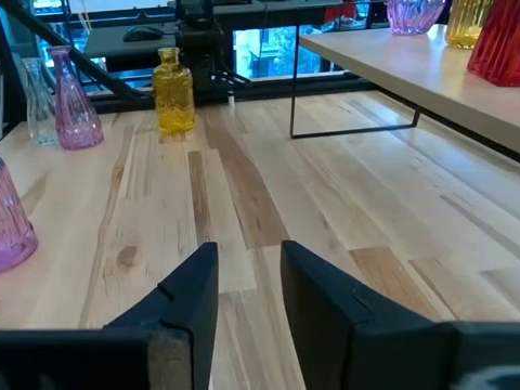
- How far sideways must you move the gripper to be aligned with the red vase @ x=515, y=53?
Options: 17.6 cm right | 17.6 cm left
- 17.6 cm right
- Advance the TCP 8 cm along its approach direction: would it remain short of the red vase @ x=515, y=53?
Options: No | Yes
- Yes
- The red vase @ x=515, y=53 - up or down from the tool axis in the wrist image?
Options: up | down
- up
